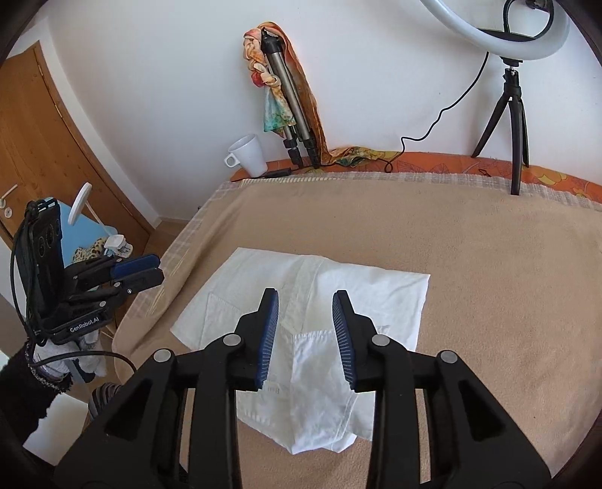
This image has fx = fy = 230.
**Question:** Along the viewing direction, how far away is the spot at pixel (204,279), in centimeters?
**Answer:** 37.7

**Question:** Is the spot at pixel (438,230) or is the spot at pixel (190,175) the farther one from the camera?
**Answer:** spot at pixel (190,175)

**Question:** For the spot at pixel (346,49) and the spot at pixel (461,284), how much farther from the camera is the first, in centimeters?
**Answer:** 9.7

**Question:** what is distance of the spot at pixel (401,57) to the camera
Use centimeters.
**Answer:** 27.8

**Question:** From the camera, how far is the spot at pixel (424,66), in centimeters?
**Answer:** 27.0

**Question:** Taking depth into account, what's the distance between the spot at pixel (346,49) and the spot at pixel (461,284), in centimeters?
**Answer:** 41.3

